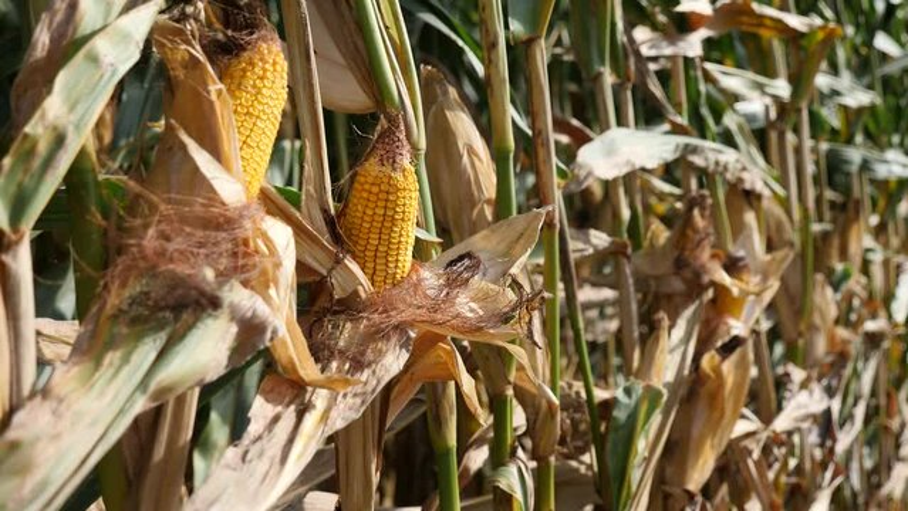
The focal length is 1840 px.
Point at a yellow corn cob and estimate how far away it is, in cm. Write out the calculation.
Pixel: (382, 210)
Endpoints: (378, 290), (388, 128)
Span in pixels = √((388 - 378)² + (290 - 128)²) = 162 px
Actual span ≈ 15.0 cm
Distance from the camera = focal length · actual span / span in pixels = 1840 · 15.0 / 162 = 170.4 cm
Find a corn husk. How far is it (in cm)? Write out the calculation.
Pixel: (456, 161)
Endpoints: (434, 68), (472, 233)
Span in pixels = √((472 - 434)² + (233 - 68)²) = 169 px
Actual span ≈ 19.6 cm
Distance from the camera = focal length · actual span / span in pixels = 1840 · 19.6 / 169 = 213.4 cm
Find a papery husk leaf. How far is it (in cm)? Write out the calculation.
Pixel: (263, 244)
Endpoints: (169, 122), (337, 389)
Span in pixels = √((337 - 169)² + (389 - 122)²) = 315 px
Actual span ≈ 26.8 cm
Distance from the camera = focal length · actual span / span in pixels = 1840 · 26.8 / 315 = 156.5 cm
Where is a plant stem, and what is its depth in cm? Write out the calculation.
Pixel: (579, 337)
Endpoints: (559, 198), (598, 484)
Span in pixels = √((598 - 559)² + (484 - 198)²) = 289 px
Actual span ≈ 35.3 cm
Distance from the camera = focal length · actual span / span in pixels = 1840 · 35.3 / 289 = 224.7 cm
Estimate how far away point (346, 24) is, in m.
1.819
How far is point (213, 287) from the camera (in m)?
1.479
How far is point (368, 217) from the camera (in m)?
1.702
